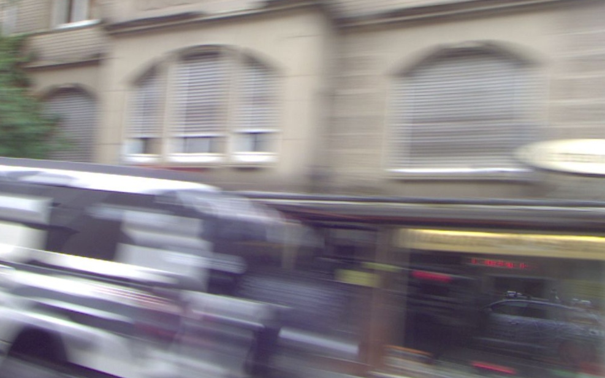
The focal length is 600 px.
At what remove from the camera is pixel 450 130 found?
33.5 feet

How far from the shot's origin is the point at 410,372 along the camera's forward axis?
8.25m

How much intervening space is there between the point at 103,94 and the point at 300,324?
30.7 feet

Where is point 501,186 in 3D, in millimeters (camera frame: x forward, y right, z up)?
(9735, 2941, 9)

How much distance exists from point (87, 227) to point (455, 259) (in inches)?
290

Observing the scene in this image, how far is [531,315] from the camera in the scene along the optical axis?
8.83m

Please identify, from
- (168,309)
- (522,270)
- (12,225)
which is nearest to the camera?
(168,309)

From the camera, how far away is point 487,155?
994 cm

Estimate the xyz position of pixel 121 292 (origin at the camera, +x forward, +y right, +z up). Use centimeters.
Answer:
(282, -88, -48)

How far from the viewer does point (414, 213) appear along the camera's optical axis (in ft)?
25.8

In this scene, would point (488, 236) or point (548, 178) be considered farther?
point (548, 178)

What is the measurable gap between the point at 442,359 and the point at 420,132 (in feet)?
11.6

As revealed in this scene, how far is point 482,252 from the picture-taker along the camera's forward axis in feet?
27.4

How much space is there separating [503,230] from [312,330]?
5390mm

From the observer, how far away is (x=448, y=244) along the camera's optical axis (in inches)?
340

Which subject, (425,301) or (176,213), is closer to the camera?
(176,213)

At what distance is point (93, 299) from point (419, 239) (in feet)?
21.0

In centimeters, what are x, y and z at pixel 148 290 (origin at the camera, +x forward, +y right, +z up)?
(285, -75, -47)

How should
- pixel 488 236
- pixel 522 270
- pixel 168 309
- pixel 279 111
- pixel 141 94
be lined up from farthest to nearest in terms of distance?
pixel 141 94, pixel 279 111, pixel 522 270, pixel 488 236, pixel 168 309

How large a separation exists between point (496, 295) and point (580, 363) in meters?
1.33

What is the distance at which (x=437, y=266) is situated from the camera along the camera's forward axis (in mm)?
8688

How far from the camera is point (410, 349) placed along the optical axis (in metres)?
9.39
